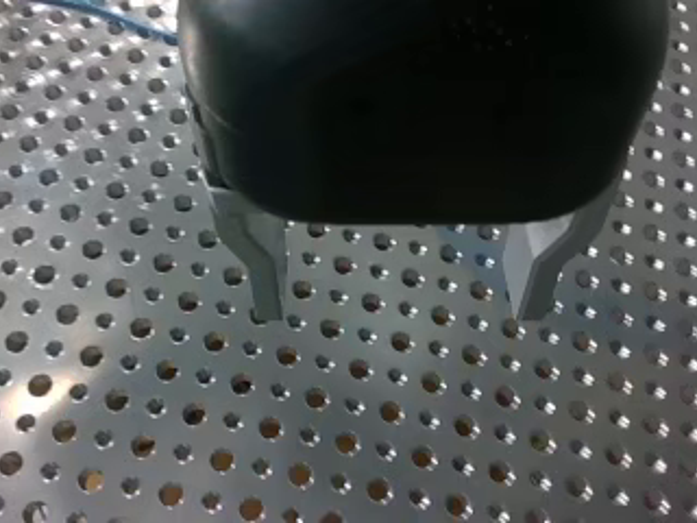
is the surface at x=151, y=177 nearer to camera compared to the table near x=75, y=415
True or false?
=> False
